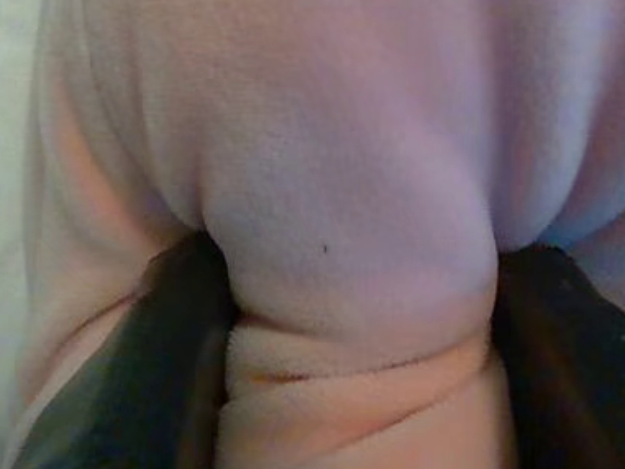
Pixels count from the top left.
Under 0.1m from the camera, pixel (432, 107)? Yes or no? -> Yes.
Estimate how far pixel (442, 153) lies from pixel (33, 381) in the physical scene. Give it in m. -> That's roughly 0.074m.
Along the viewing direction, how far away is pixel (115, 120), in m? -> I'd estimate 0.082m.
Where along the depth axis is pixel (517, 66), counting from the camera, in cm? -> Close to 6.5cm.
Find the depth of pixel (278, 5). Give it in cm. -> Roughly 6.1cm.
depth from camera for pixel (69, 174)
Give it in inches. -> About 3.7in from the camera.
